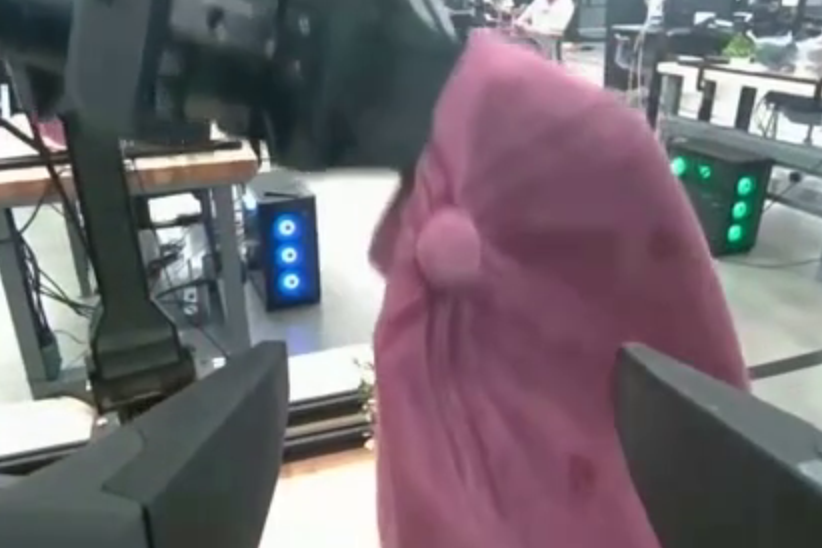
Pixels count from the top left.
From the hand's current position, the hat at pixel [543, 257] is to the right.
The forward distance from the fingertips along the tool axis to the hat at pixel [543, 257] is 6.3 cm.
